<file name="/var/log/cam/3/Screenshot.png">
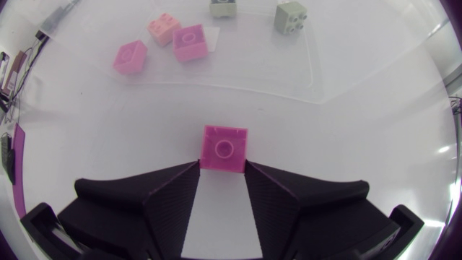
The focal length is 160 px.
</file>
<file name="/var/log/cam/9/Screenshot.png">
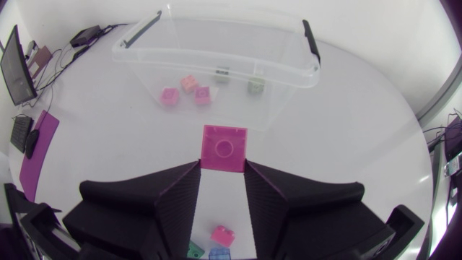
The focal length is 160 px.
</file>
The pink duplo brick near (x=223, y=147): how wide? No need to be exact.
About 3 cm across.
